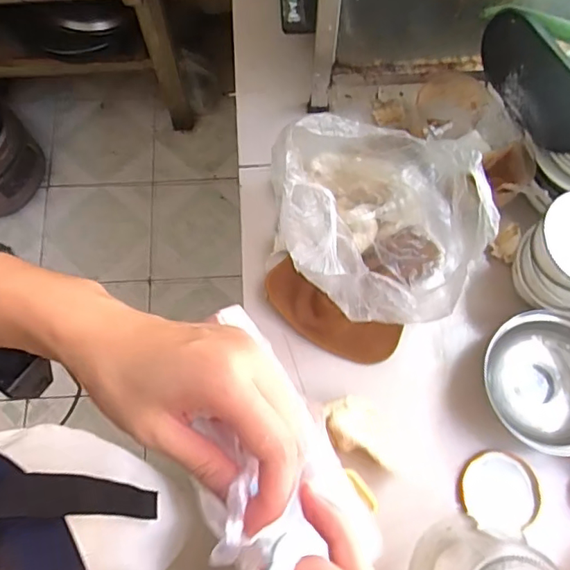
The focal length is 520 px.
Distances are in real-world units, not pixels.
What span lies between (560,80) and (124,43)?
0.962 m

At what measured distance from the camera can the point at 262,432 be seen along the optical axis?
23.6 centimetres

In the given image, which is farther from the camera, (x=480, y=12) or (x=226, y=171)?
(x=226, y=171)

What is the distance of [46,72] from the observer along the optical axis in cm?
123.6

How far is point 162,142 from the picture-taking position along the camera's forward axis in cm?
144.7

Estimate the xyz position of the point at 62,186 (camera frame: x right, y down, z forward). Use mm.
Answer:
(-595, -265, 1398)

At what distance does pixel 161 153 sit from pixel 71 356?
1.259 meters

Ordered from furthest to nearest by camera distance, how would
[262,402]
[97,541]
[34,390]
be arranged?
[97,541], [34,390], [262,402]

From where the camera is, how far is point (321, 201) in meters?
0.507

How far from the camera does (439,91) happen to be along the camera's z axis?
0.628 metres

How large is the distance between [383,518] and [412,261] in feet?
0.952

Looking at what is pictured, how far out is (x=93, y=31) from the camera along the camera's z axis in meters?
1.126

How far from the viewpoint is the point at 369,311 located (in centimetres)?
53.5

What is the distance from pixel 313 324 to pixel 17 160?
1029 mm

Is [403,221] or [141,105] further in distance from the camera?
[141,105]

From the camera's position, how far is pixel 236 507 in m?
0.238

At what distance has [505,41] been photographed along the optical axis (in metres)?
0.555

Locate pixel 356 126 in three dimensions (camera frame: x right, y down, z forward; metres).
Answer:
(0.067, -0.148, 0.487)

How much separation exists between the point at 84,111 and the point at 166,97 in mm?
300

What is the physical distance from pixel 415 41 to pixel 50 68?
953 mm

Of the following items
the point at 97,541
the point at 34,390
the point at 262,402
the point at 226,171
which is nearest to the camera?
the point at 262,402

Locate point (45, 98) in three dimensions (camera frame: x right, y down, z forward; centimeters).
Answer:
(-68.4, -53.3, 149.1)

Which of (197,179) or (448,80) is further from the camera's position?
(197,179)
